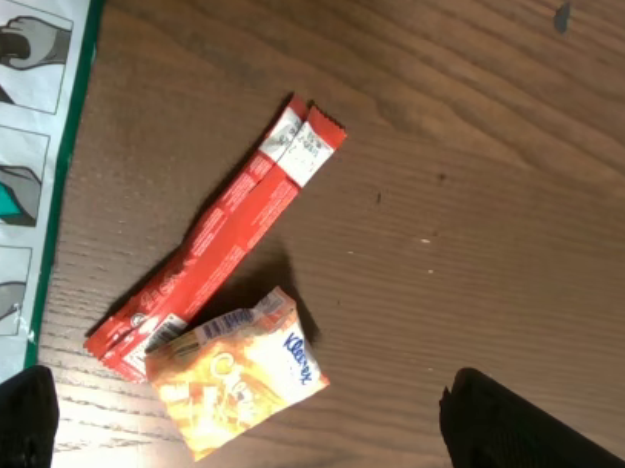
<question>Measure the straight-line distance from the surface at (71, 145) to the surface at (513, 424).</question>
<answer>About 19.0 centimeters.</answer>
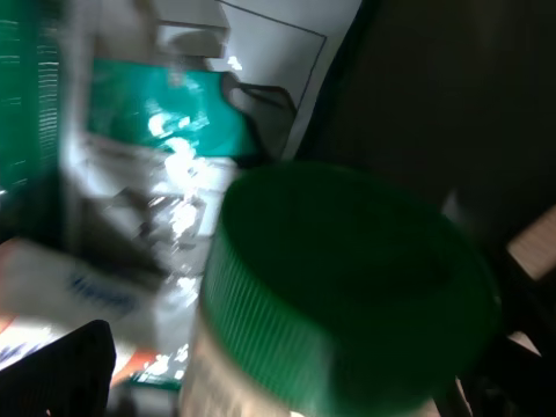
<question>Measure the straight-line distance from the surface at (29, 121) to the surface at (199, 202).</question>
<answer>About 4.6 centimeters.</answer>
